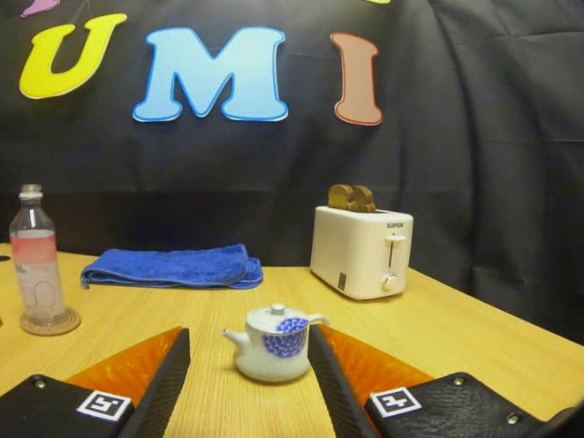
lens-to-white toaster @ [362, 251] distance: 0.449 m
the coaster @ [50, 321] distance from the teapot @ [273, 344]: 0.280 m
measured distance the folded blue towel @ [175, 265] to the bottle @ [38, 260]: 0.287 m
camera-to-coaster @ [50, 321] distance: 0.233 m
point-to-point distance the white toaster @ [362, 251]–the spot at [248, 295]: 0.212 m
the teapot @ [273, 344] depth: 0.224 m
the folded blue towel @ [175, 265] vs the bottle @ [38, 260] farther: the folded blue towel
